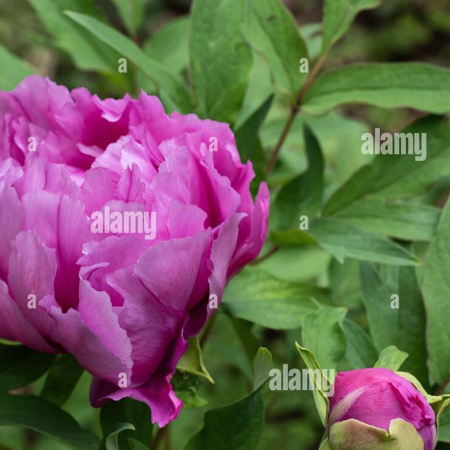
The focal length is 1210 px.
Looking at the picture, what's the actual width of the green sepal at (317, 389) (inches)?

0.3

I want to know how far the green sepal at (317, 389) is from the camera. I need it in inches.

16.6

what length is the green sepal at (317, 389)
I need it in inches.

1.2

